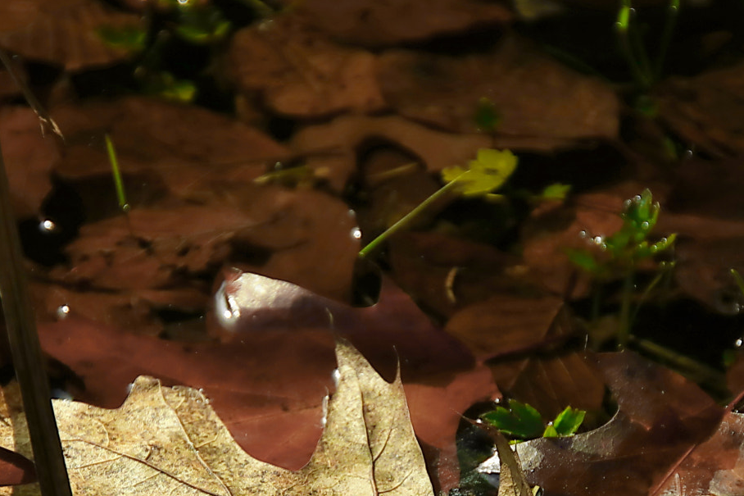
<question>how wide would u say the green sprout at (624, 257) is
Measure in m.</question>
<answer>Probably around 0.024m.</answer>
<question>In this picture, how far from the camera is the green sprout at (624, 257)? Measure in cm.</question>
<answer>I'd estimate 38.2cm.</answer>
